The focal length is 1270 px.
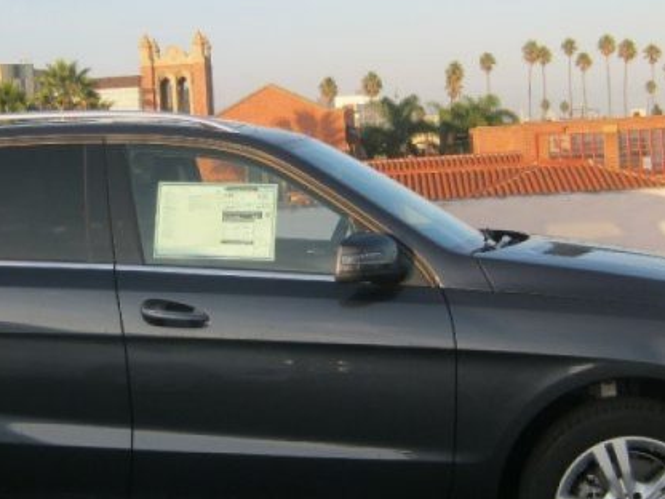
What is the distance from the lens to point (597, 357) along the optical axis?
14.4ft

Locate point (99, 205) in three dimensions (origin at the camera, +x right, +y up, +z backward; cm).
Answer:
(-86, 16, -465)

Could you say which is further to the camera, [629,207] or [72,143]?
[629,207]

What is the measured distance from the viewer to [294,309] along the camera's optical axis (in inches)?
174

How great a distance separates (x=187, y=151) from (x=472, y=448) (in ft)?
4.89

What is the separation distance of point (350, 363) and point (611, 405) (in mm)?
899

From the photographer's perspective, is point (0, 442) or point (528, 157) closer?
point (0, 442)

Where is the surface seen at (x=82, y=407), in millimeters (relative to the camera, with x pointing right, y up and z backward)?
(-890, -561, -4493)

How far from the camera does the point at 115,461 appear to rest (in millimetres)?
4494

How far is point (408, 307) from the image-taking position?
4.45 metres

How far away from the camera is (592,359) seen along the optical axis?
4387 millimetres

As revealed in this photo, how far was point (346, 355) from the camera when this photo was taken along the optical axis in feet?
14.5

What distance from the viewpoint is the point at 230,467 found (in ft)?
14.6

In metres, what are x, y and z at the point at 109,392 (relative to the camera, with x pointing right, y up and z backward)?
(-0.79, -0.51, -4.47)

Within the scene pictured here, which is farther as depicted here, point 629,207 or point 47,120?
point 629,207

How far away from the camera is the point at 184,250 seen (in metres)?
4.59

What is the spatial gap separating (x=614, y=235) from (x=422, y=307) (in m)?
4.43

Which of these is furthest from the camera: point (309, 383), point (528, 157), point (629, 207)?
point (528, 157)

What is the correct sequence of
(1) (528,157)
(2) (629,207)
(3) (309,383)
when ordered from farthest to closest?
(1) (528,157) > (2) (629,207) > (3) (309,383)

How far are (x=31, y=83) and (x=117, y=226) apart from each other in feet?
211

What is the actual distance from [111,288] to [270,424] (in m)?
0.74

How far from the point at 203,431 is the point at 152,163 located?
100 centimetres

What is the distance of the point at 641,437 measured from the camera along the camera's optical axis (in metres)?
4.41
